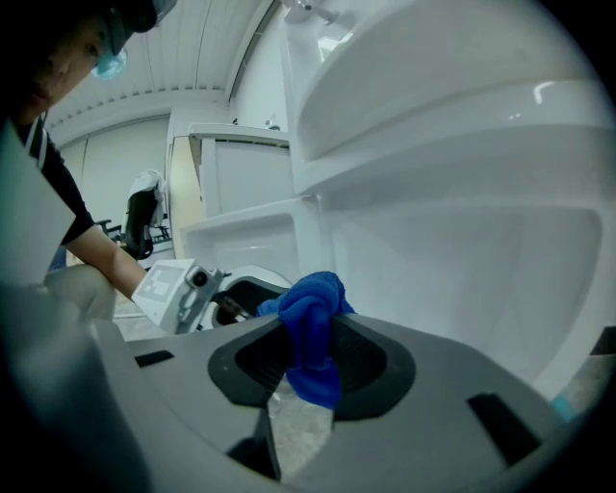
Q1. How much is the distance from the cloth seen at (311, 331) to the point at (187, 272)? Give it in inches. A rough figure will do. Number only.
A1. 6

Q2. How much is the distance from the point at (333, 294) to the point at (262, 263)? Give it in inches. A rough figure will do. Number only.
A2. 7

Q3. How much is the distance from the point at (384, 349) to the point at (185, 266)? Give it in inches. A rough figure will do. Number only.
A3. 8

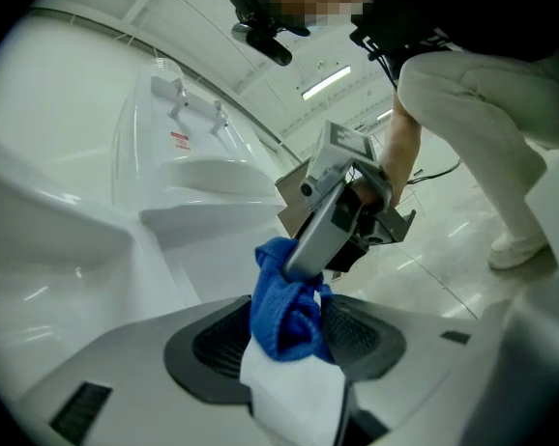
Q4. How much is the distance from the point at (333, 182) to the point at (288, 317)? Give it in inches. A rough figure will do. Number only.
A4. 5

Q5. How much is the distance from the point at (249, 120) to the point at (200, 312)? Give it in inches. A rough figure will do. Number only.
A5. 126

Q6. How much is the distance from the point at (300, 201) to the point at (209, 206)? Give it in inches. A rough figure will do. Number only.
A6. 35

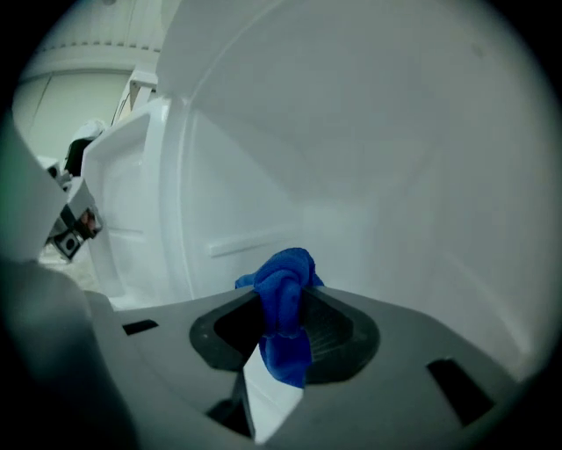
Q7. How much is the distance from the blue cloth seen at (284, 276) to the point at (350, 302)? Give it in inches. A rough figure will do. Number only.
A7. 2

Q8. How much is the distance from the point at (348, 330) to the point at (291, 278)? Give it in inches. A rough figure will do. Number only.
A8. 2

